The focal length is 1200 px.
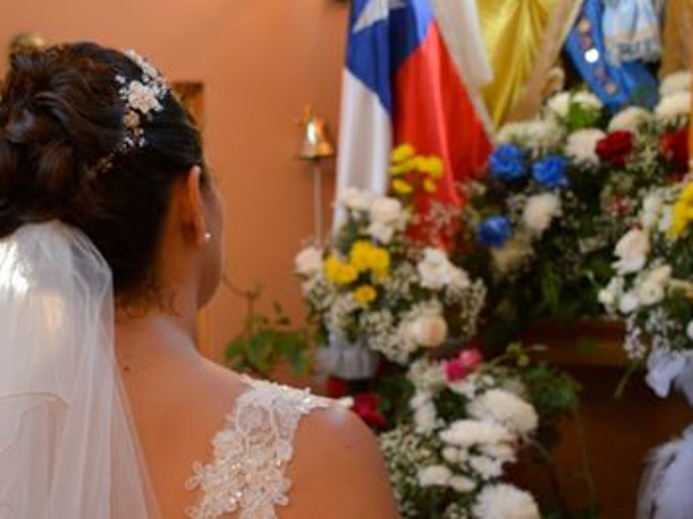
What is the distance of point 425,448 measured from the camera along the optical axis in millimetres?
2672

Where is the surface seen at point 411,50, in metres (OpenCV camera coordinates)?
(0.20, -0.66, 3.76)

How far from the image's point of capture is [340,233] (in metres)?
3.36

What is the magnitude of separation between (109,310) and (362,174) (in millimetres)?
2534

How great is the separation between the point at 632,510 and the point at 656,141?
1206mm

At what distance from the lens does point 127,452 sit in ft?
3.98

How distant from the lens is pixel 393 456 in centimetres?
270

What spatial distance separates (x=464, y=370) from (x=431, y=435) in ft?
0.59

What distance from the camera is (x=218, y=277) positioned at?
1.39 meters

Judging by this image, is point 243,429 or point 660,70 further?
point 660,70

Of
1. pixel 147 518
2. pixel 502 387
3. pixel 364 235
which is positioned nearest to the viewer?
pixel 147 518

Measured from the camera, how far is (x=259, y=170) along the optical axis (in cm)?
414

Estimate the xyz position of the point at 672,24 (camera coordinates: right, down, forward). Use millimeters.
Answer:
(995, -720, 3723)

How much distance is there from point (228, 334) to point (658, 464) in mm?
1700

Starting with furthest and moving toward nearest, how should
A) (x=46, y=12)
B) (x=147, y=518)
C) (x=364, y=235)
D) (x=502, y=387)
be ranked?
(x=46, y=12), (x=364, y=235), (x=502, y=387), (x=147, y=518)

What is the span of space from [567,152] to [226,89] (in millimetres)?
1264

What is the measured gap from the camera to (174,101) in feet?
4.34

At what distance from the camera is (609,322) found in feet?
11.6

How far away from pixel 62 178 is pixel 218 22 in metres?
2.98

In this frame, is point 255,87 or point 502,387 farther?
point 255,87

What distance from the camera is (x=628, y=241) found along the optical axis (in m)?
2.83

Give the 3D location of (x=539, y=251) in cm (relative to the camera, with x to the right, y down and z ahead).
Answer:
(55, -2, 350)

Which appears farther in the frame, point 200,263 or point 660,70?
point 660,70
